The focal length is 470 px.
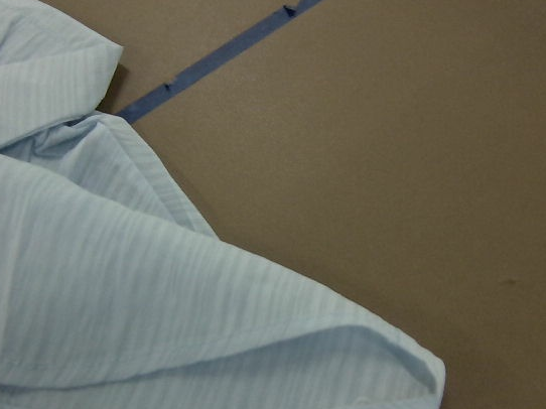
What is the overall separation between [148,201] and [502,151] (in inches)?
6.09

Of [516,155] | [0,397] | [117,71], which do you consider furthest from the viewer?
[117,71]

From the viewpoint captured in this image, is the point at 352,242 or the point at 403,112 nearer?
the point at 352,242

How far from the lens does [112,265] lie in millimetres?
173

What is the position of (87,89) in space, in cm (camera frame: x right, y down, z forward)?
(-8.7, -5.4, 21.8)

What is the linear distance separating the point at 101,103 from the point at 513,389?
21.6 cm

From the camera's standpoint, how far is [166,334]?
0.169 metres

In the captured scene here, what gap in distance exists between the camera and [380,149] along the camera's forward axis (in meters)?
0.208

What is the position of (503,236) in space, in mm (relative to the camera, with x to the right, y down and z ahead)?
(93, 13, 189)

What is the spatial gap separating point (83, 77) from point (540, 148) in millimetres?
210

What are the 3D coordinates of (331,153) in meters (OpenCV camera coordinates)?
(0.026, -0.023, 0.209)

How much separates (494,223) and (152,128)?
0.513 ft

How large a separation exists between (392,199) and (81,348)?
136 mm

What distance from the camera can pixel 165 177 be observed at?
206 millimetres

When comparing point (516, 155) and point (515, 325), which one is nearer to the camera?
point (515, 325)

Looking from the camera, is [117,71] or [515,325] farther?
[117,71]

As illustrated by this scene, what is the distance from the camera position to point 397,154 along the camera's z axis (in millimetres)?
206

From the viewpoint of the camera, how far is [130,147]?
0.211 metres

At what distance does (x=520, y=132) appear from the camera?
0.676ft

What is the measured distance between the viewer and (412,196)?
0.198m

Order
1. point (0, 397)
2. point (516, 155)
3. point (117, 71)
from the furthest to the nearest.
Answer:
point (117, 71)
point (516, 155)
point (0, 397)

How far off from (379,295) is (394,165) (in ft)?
0.190

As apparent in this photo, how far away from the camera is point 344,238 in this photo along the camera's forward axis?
0.193 metres
